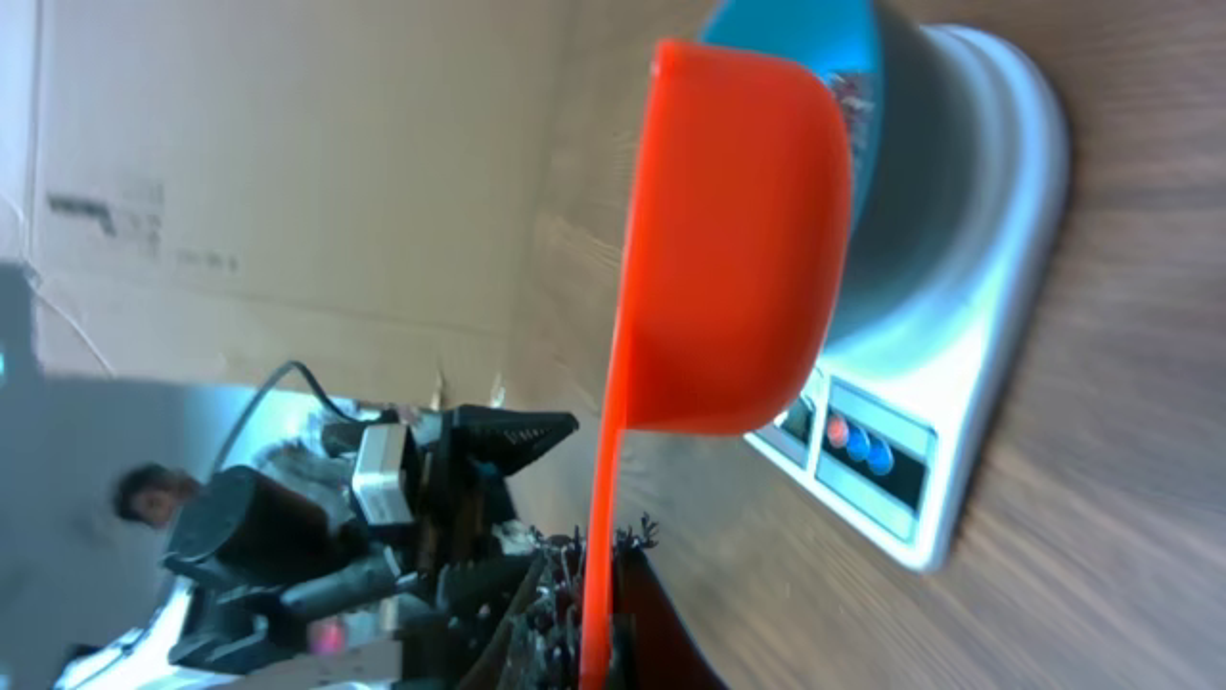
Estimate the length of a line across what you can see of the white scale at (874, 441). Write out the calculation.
True span ~ 20.3 cm
Edges: (838, 514), (1032, 63)
Apparent span = sqrt((1032 - 838)**2 + (514 - 63)**2) = 491 px
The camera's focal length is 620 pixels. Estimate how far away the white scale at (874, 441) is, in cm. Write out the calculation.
Distance = focal length * true span / apparent span = 620 * 20.3 / 491 = 25.6 cm
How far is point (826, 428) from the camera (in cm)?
30.7
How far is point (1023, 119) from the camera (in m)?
0.220
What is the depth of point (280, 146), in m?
0.845
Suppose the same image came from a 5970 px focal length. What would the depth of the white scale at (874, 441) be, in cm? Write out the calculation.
Distance = focal length * true span / apparent span = 5970 * 20.3 / 491 = 246.8 cm
